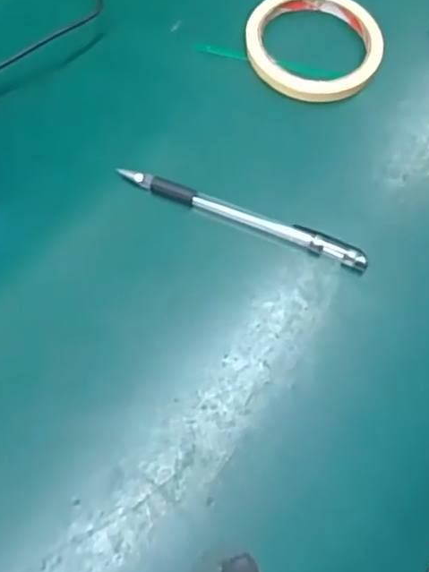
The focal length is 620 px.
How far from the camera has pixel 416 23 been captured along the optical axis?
0.446 metres

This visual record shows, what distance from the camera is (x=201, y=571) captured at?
0.315 metres

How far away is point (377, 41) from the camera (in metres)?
0.411

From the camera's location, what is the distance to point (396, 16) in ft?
1.485

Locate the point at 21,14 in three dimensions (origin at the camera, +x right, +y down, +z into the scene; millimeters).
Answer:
(-139, -198, 436)

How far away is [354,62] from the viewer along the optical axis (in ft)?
1.365

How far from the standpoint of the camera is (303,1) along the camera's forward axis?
1.401 ft

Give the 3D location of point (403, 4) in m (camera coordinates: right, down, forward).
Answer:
(0.148, -0.220, 0.454)

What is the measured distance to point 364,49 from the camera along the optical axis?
41.9cm

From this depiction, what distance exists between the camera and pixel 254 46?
16.19 inches

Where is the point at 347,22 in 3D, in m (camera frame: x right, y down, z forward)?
(0.097, -0.193, 0.427)

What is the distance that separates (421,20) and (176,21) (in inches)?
7.34

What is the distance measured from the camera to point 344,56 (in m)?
0.419
